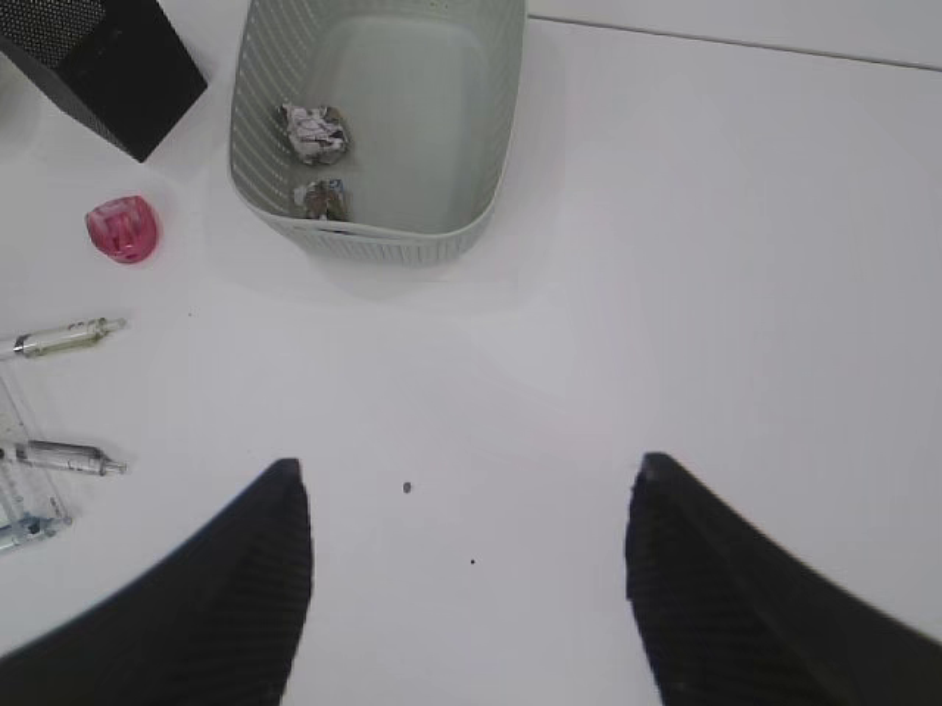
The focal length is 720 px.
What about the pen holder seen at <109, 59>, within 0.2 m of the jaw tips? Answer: No
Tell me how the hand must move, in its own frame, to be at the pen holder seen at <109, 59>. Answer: Left by 0.193 m, up by 0.040 m, forward by 0.339 m
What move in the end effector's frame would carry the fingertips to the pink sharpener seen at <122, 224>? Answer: Left by 0.210 m, down by 0.059 m, forward by 0.351 m
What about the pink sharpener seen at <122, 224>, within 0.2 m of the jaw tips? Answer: No
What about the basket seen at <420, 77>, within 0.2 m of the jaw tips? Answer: No
